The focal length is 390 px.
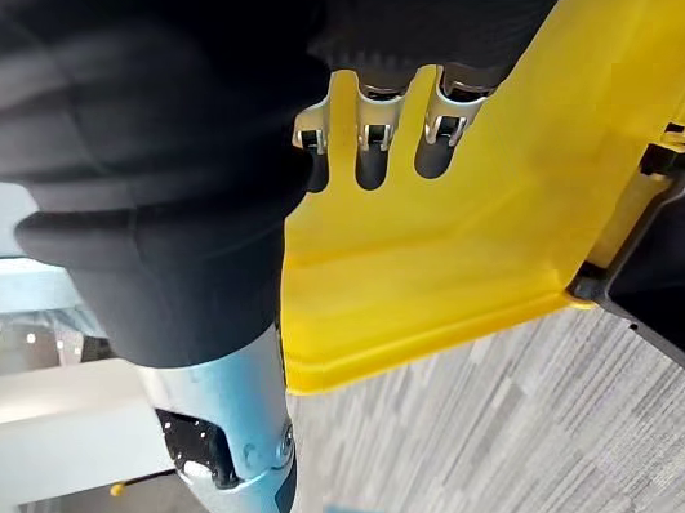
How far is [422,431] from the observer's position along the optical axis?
1108 millimetres

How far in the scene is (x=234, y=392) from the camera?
0.088 m

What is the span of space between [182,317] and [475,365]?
950 mm

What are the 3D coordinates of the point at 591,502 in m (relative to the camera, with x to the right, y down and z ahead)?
(0.446, 0.443, 0.722)

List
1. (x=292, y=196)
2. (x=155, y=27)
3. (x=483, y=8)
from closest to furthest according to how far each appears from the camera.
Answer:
(x=155, y=27), (x=292, y=196), (x=483, y=8)

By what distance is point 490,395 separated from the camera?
891 millimetres

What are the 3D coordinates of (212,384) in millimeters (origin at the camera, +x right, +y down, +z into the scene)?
(-29, 28, 83)

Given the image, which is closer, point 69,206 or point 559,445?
point 69,206

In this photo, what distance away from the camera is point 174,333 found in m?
0.064

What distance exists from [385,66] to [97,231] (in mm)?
65

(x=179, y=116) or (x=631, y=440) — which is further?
(x=631, y=440)

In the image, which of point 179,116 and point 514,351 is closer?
point 179,116

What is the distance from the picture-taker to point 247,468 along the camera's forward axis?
3.88 inches

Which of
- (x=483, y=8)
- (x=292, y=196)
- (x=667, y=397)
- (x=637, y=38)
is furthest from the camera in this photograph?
(x=667, y=397)

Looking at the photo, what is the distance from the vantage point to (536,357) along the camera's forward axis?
789 millimetres

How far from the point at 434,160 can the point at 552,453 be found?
2.678 feet

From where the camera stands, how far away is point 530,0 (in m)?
0.064

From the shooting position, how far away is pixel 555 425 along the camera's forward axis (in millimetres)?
768

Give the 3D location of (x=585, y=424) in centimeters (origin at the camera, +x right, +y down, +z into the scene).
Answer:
(43.0, 30.1, 72.2)

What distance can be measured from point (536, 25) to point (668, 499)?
2.666 ft

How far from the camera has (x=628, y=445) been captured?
26.05 inches

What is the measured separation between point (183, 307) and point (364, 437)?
4.939 ft

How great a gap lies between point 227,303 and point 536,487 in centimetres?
97.3
